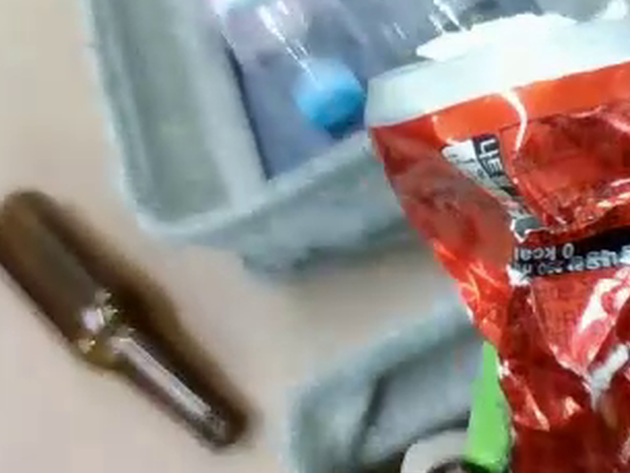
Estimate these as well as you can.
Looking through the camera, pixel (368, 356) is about 0.302 metres away.
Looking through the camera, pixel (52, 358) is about 0.455 metres away.
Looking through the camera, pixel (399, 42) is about 0.350 metres away.
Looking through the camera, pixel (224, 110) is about 0.378 metres away.
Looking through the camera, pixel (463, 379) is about 0.334 metres away.
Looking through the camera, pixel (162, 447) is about 0.413 metres away.
